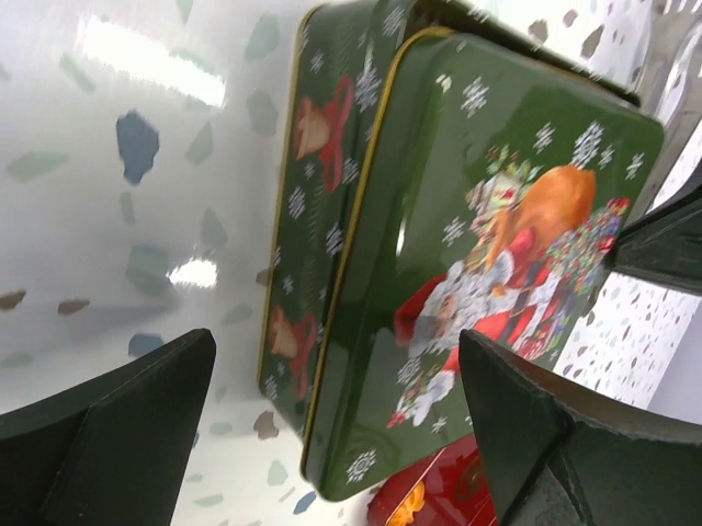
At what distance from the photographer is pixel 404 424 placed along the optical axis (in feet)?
0.551

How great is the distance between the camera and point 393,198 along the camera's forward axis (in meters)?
0.120

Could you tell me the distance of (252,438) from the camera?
20.6 centimetres

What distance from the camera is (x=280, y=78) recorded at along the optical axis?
0.154 meters

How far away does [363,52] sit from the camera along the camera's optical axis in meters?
0.123

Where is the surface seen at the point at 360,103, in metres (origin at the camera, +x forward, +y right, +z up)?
(0.126, 0.001, 0.048)

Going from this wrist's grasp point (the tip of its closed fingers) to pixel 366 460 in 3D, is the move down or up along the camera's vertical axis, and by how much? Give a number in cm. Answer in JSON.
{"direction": "down", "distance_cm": 5.0}

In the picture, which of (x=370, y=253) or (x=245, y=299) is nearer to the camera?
(x=370, y=253)

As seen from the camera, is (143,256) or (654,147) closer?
(143,256)

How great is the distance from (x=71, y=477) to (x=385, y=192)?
9.5cm

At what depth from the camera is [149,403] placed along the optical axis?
0.325 feet

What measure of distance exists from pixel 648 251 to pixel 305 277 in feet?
0.605

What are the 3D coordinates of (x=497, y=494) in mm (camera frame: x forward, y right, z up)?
(110, 36, -59)

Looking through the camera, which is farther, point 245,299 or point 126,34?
point 245,299

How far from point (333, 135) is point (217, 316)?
0.086 m

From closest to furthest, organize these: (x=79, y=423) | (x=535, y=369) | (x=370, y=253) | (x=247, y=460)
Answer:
1. (x=79, y=423)
2. (x=535, y=369)
3. (x=370, y=253)
4. (x=247, y=460)

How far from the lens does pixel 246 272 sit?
173mm

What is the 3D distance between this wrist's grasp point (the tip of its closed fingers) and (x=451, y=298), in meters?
0.043

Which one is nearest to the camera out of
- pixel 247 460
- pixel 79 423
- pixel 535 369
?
pixel 79 423

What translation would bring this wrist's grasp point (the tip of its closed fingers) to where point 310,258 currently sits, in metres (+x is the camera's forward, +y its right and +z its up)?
(0.003, -0.008, 0.027)

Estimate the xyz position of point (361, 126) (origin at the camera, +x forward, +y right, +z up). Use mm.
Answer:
(126, 1, 41)

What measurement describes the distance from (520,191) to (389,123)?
5.7 cm

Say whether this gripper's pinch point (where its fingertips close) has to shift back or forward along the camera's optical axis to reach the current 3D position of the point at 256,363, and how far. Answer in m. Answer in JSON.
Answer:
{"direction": "forward", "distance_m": 0.044}

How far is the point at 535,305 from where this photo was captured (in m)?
0.194

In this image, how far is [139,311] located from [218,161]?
61 millimetres

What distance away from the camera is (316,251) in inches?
5.85

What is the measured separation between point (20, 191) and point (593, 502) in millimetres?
156
